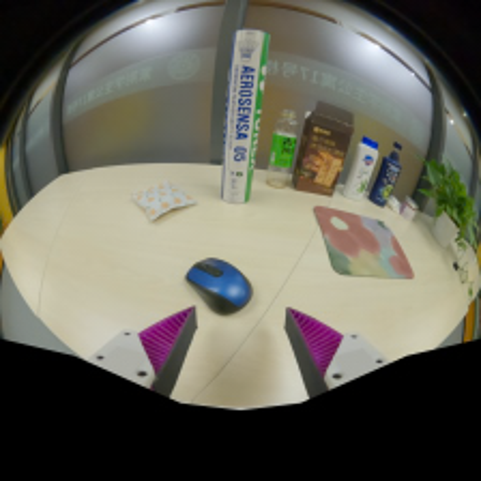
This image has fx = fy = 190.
Input: Sorting the image centre and the brown box located at (327,132) by x descending, which comes first, the centre or the object?
(1) the centre
(2) the object
Output: 2
Input: If the robot was trying to centre the brown box located at (327,132), did its aim overshoot to the right?
(1) yes
(2) no
Output: 2
